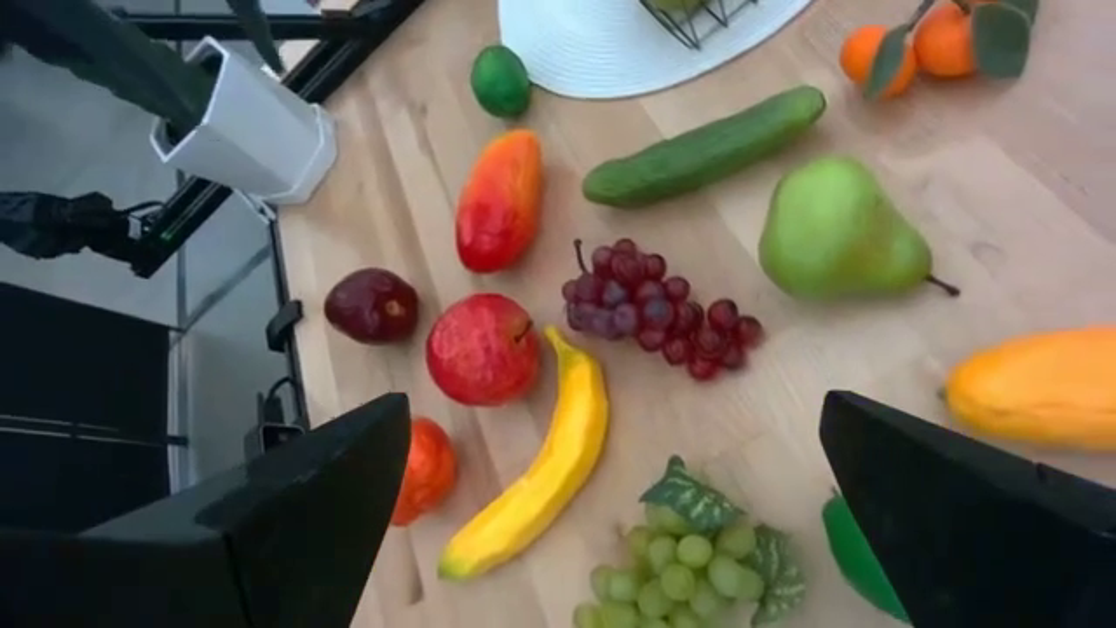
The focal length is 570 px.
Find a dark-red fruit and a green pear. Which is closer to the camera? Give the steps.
Dark-red fruit: at (370, 299), depth: about 46.3 cm
Green pear: at (843, 246), depth: about 28.1 cm
Compare the depths: 28.1 < 46.3
Closer: green pear
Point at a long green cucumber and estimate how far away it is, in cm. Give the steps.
Position in the image: (680, 164)
Edges: (588, 200), (824, 106)
Apparent span = sqrt((824 - 588)^2 + (200 - 106)^2) = 254 px
Real span: about 16.2 cm
Depth = focal length * real span / apparent span = 570 * 16.2 / 254 = 36.4 cm
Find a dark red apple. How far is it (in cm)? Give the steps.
Position in the image: (482, 342)
Edges: (426, 349), (539, 349)
Apparent span = 539 - 426 = 113 px
Real span: about 7.7 cm
Depth = focal length * real span / apparent span = 570 * 7.7 / 113 = 38.8 cm
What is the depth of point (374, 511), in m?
0.09
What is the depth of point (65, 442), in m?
1.88
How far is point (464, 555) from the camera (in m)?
0.37
